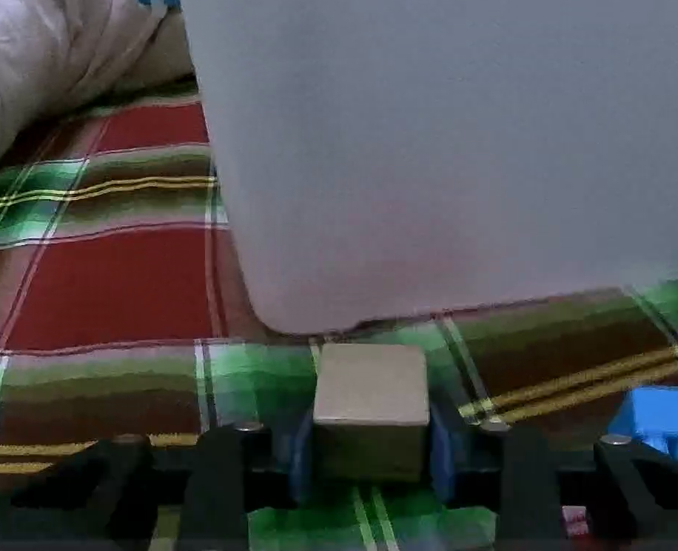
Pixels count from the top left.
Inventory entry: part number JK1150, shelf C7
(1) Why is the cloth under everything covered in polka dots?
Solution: The cloth isn't polka-dotted; it has a plaid pattern.
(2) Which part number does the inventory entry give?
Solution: The inventory entry gives part number JK1150.
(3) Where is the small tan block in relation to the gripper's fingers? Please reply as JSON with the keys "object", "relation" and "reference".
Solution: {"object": "tan block", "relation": "between", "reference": "gripper fingers"}
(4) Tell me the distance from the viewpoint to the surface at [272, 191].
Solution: Maybe 153 mm.
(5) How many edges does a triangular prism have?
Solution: Nine edges
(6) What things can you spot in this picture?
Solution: Plaid cloth, whitish container, tan block, blue object, pale fabric, dark gripper
